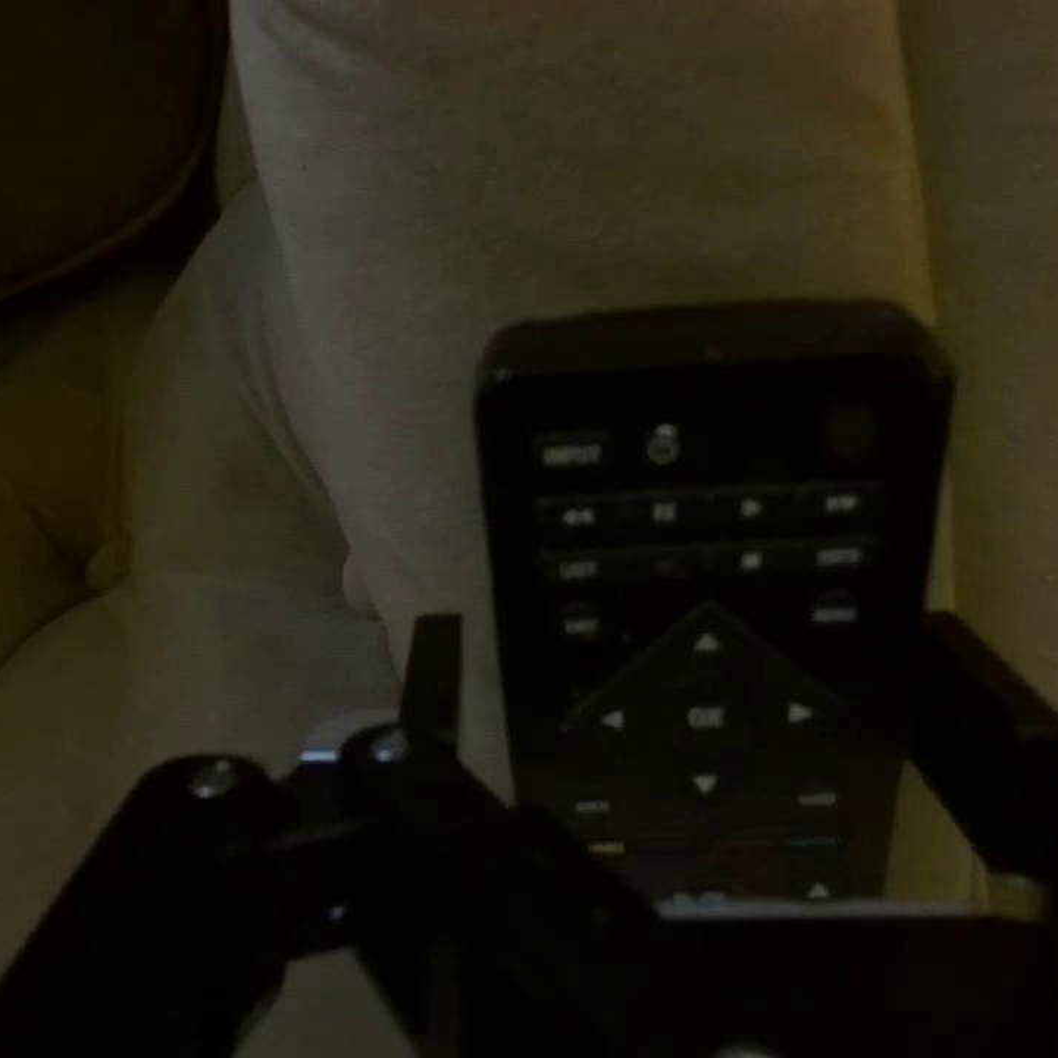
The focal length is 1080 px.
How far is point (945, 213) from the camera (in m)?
0.176
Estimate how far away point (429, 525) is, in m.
0.174
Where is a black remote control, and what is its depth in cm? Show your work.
Position in the image: (710, 438)
Endpoints: (495, 607), (923, 598)
Size in the image = sqrt((923 - 495)^2 + (607 - 598)^2) = 428 px
Real size: about 5.8 cm
Depth = focal length * real size / size in the image = 1080 * 5.8 / 428 = 14.6 cm
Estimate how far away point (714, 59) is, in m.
0.135
